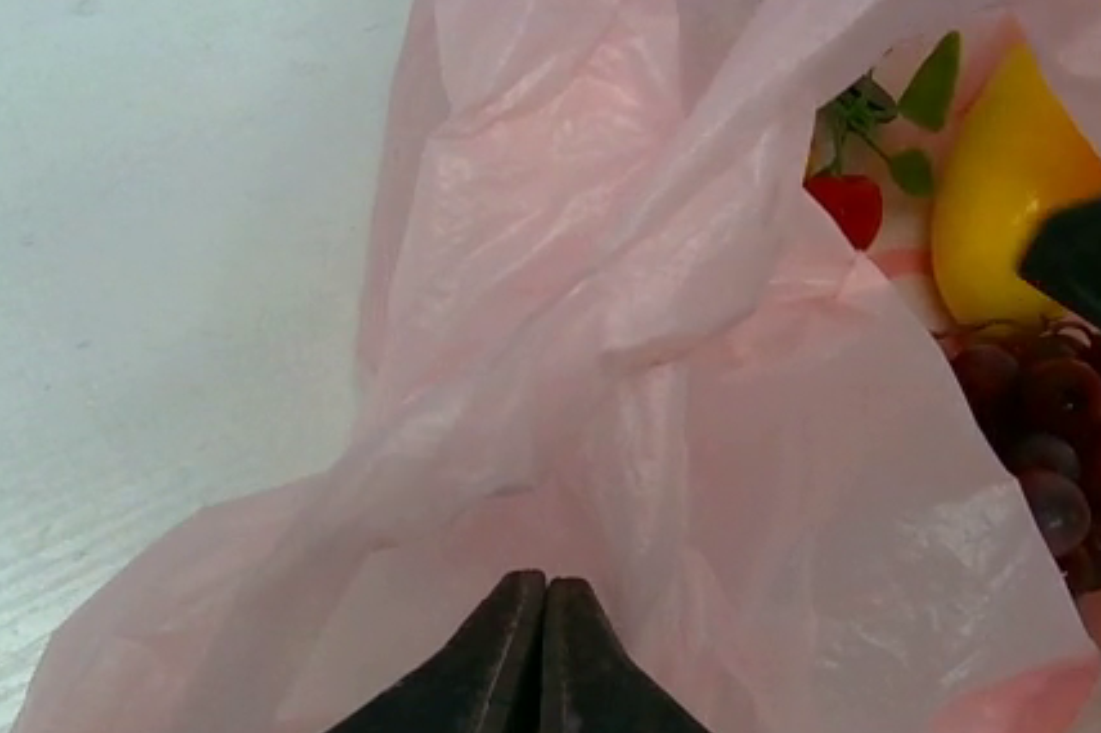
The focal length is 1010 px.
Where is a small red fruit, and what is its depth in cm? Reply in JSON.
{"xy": [847, 196], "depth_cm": 27.0}
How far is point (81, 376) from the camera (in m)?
0.217
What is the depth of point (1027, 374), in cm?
25.8
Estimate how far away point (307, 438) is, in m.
0.233
